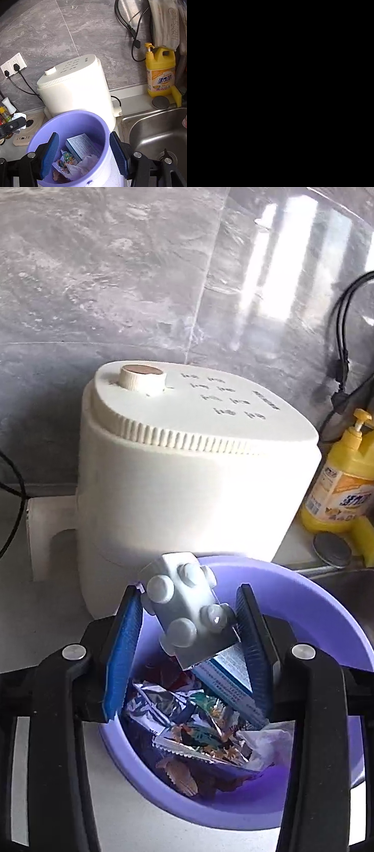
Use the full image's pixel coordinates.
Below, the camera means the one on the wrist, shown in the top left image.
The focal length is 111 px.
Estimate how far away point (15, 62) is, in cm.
45.0
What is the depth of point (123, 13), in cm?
29.4
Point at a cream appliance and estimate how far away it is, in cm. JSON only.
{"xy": [76, 91], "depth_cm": 26.6}
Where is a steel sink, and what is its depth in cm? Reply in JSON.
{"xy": [172, 138], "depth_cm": 38.0}
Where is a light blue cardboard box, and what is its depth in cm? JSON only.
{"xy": [82, 146], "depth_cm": 25.4}
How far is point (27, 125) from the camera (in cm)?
55.7
